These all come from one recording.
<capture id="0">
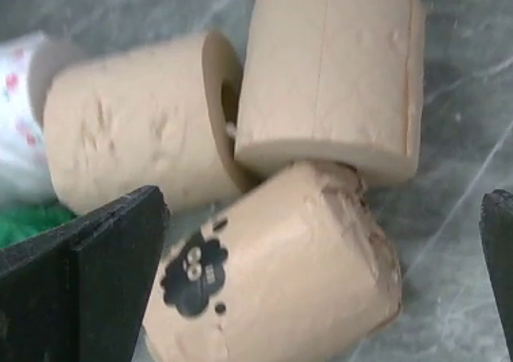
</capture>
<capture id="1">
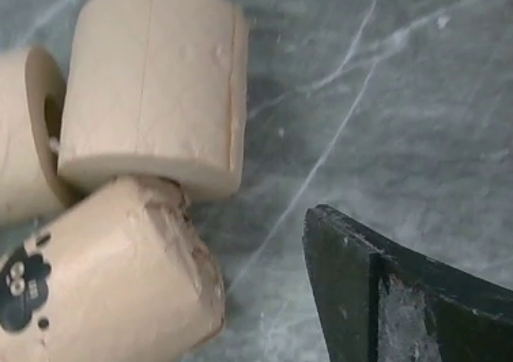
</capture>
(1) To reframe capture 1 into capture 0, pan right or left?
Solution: Left
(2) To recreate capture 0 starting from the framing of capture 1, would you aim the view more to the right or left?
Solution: Left
